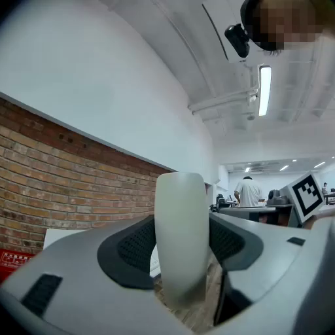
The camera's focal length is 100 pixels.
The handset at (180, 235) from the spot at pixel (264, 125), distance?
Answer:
3.74 meters
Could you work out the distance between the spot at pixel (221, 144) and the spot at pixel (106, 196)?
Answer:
3.34 meters
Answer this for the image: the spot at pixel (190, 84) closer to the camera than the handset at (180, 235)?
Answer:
Nope
